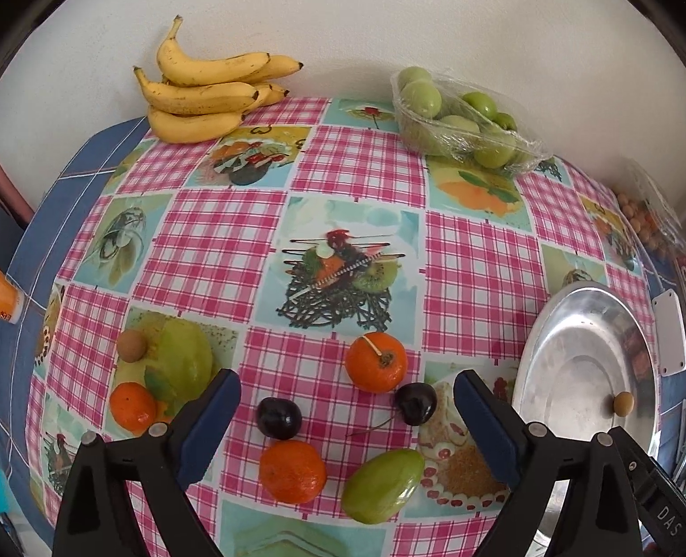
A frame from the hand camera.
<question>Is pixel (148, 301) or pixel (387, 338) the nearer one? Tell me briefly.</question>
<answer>Between pixel (387, 338) and pixel (148, 301), the nearer to the camera turns out to be pixel (387, 338).</answer>
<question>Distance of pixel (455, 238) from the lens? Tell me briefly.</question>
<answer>From the viewpoint of this photo, pixel (455, 238) is 0.223 meters away.</answer>
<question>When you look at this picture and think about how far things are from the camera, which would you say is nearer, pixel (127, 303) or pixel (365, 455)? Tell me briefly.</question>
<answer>Of pixel (127, 303) and pixel (365, 455), the camera is closer to pixel (365, 455).</answer>
